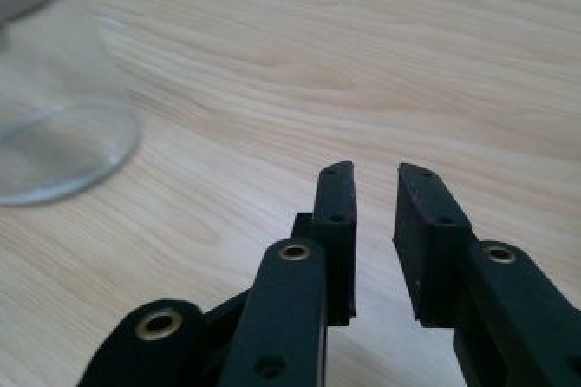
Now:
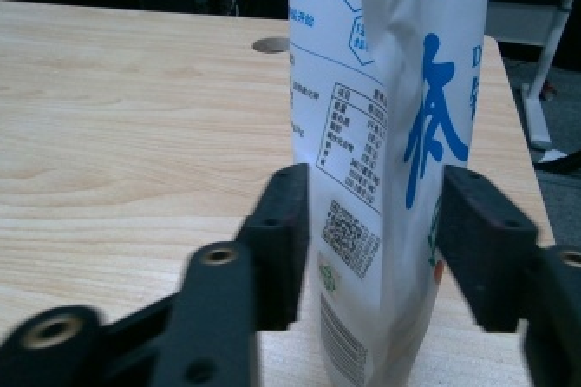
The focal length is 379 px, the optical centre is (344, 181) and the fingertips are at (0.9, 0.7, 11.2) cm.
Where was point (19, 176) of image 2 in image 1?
[262, 63]
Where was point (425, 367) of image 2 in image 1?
out of view
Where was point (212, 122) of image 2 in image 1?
[443, 43]
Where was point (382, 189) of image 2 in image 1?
out of view
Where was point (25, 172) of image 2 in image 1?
[266, 61]
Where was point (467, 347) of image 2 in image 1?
out of view
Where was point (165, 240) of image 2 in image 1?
[433, 158]
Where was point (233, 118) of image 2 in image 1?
[466, 43]
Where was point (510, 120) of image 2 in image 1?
out of view
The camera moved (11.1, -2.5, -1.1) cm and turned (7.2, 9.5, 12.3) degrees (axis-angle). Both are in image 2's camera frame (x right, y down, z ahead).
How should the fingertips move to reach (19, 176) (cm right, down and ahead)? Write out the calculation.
Match in image 1: (262, 63)
Lens distortion: small
With the camera's turn undone = (262, 63) rotated by (-7.2, -9.5, -12.3) degrees = (178, 136)
Parallax in x = 178 - 19 = 159 px
Pixels from centre = 178 - 344 = -166 px
Depth = (focal length · move right - pixels from centre · move ahead) / parallax = (379 · 11.1 - (-166) · (-1.1)) / 159 = (4206.9 - 182.6) / 159 = 4024.3 / 159 = 25.3 cm
Right of the camera ≈ -22.0 cm
Down from the camera ≈ -0.4 cm
Offset = (right, down, depth) - fingertips = (-22.0, -0.4, 25.3) - (0.9, 0.7, 11.2) = (-22.9, -1.1, 14.1) cm
Is that point where the fingertips would close? no
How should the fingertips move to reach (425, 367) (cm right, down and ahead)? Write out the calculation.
Match in image 1: out of view, so can't triangulate
Estimated depth ≈ 15.6 cm
Right of the camera = (x - centre x) · depth / focal length = (425 - 344) · 15.6 / 379 = 3.3 cm
Down from the camera = (y - centre y) · depth / focal length = (367 - 181) · 15.6 / 379 = 7.7 cm
Offset = (right, down, depth) - fingertips = (3.3, 7.7, 15.6) - (0.9, 0.7, 11.2) = (2.4, 7.0, 4.4) cm
Is that point where the fingertips would close? no
